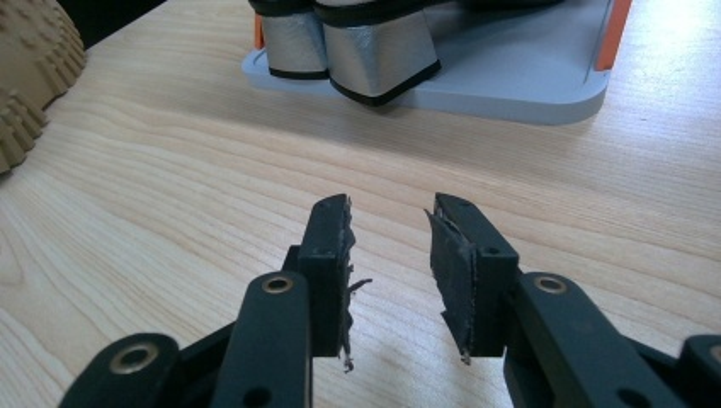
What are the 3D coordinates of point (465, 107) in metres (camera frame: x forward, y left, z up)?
(0.198, -0.056, 0.051)

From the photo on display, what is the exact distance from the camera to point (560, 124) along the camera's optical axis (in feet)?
0.585

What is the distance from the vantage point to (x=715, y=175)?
0.467ft

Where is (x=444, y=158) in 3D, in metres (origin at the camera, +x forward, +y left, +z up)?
(0.182, -0.042, 0.022)

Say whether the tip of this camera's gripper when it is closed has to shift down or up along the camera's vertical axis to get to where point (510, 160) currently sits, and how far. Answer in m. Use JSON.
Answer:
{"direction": "up", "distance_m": 0.026}

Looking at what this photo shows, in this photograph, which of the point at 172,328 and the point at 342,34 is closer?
the point at 172,328

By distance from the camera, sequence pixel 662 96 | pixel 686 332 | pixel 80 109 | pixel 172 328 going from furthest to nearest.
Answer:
1. pixel 80 109
2. pixel 662 96
3. pixel 172 328
4. pixel 686 332

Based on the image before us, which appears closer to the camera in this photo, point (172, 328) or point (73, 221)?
point (172, 328)

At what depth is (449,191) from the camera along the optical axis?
0.169 metres

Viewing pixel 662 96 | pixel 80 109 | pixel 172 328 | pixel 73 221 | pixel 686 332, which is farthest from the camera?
pixel 80 109

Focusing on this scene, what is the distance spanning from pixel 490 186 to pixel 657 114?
0.085 m

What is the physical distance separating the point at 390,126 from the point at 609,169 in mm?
107

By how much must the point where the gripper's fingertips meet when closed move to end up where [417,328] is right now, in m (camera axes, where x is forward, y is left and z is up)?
(0.019, -0.012, -0.038)

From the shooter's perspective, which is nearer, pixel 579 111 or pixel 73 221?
pixel 579 111

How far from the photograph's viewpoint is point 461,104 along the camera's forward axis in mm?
198

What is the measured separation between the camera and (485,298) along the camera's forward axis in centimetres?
7.0

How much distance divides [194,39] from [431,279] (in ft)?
1.169

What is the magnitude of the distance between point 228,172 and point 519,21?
203 mm

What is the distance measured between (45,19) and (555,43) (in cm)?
46.0

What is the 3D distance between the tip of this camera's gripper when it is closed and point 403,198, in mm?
62

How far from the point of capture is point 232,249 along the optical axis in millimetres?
176

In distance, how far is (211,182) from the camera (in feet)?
0.698

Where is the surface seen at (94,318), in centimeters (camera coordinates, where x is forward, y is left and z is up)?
(16.8, 12.2, -5.3)

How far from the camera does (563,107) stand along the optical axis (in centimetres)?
17.2

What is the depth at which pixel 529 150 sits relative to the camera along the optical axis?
17.3 cm

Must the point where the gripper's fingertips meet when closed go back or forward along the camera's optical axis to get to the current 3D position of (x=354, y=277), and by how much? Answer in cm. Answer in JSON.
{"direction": "forward", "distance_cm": 3.8}

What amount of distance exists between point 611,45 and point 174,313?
0.236 meters
